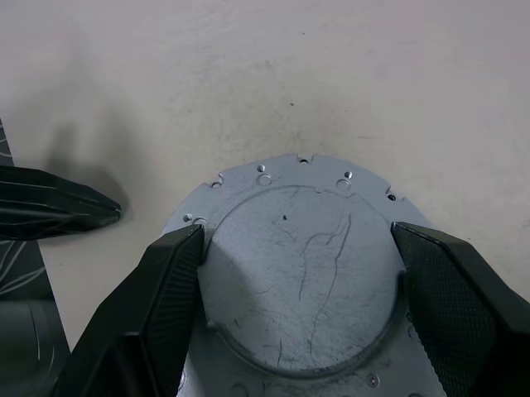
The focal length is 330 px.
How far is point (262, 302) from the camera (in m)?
0.087
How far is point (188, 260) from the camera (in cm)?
8.3
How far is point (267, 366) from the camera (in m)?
0.081
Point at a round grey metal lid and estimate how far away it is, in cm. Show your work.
Location: (302, 266)
Endpoints: (175, 212), (395, 302)
Size in pixels = sqrt((395 - 175)^2 + (302 - 212)^2) = 238 px
True size ≈ 7.1 cm
Distance = focal length * true size / size in pixels = 330 * 7.1 / 238 = 9.8 cm
